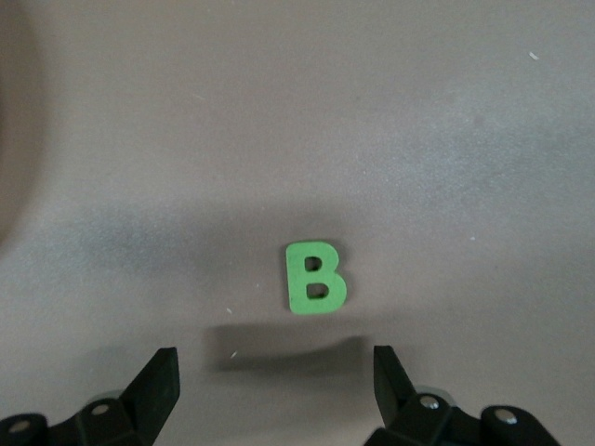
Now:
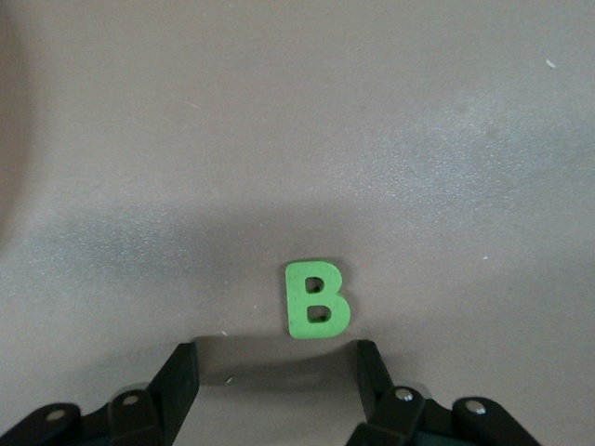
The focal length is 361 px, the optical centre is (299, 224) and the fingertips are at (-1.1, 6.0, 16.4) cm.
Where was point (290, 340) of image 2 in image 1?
[291, 316]
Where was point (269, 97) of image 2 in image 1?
[269, 88]
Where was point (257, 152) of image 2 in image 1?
[259, 141]
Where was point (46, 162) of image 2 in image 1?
[61, 151]
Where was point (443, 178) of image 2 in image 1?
[434, 164]
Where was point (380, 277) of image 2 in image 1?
[374, 257]
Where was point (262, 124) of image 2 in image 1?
[263, 114]
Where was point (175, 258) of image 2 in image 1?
[182, 241]
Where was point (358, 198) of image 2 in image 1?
[353, 183]
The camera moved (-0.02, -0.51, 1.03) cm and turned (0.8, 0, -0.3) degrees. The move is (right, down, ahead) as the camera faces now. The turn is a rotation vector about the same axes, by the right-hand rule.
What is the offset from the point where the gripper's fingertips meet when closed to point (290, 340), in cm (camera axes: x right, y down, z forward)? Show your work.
Same point in image 1: (291, 316)
Lens distortion: small
Without the rotation = (291, 316) rotated by (-0.8, 0, 0.3) degrees = (290, 321)
Shift in y = 321 - 340 = -19 px
Pixels from centre = 321 - 224 = 97 px
Depth = (focal length × move down - pixels from centre × move ahead) / shift = (361 × (-0.51) - 97 × 1.03) / (-19) = (-184.11 - 99.91) / (-19) = -284.02 / (-19) = 14.9 cm
Right of the camera = (x - centre x) × depth / focal length = (290 - 299) × 14.9 / 361 = -0.4 cm
Down from the camera = (y - centre y) × depth / focal length = (340 - 224) × 14.9 / 361 = 4.8 cm
Offset = (right, down, depth) - fingertips = (-0.4, 4.8, 14.9) - (-1.1, 6.0, 16.4) = (0.7, -1.2, -1.5) cm
If I closed now, would that point be between the fingertips? maybe
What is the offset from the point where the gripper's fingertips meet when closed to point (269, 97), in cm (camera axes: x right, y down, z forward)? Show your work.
Same point in image 1: (269, 88)
Lens distortion: small
Without the rotation = (269, 88) rotated by (-0.8, 0, 0.3) degrees = (270, 94)
Shift in y = 94 - 97 = -3 px, too small to triangulate
Depth ≈ 14.8 cm
Right of the camera = (x - centre x) × depth / focal length = (269 - 299) × 14.8 / 361 = -1.2 cm
Down from the camera = (y - centre y) × depth / focal length = (97 - 224) × 14.8 / 361 = -5.2 cm
Offset = (right, down, depth) - fingertips = (-1.2, -5.2, 14.8) - (-1.1, 6.0, 16.4) = (-0.1, -11.2, -1.6) cm
If I closed now, would that point be between the fingertips? no
